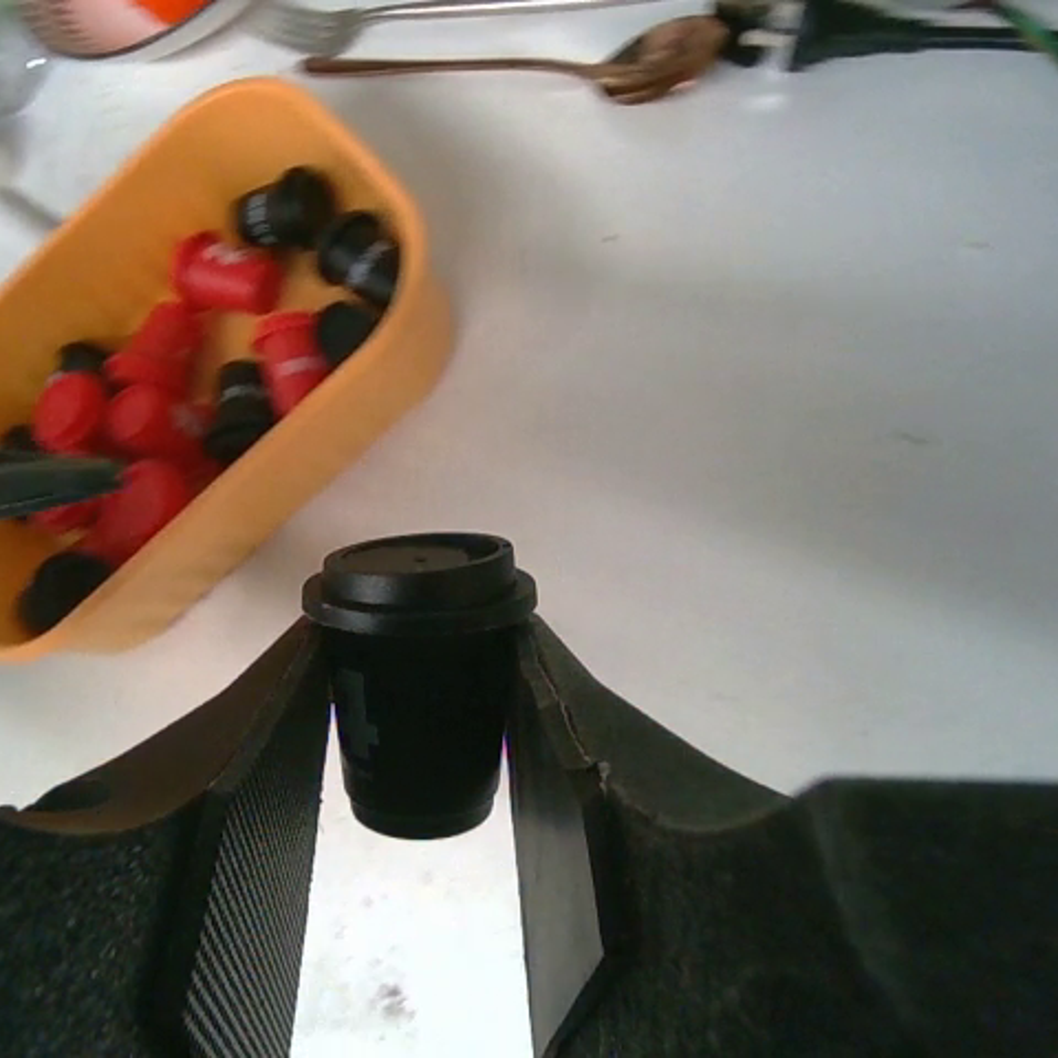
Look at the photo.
For the slowest grab of the orange storage basket @ (93, 281), should the gripper parked at the left or right edge of the picture be used? Format: JSON
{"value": "right"}
If you counted objects on each side of the photo's vertical midline, which side's count, right or left, would leave out the orange storage basket @ (93, 281)? Format: JSON
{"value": "right"}
Which vertical rule-of-thirds line is the red coffee capsule @ (230, 276) nearer to: right or left? Format: JSON
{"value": "left"}
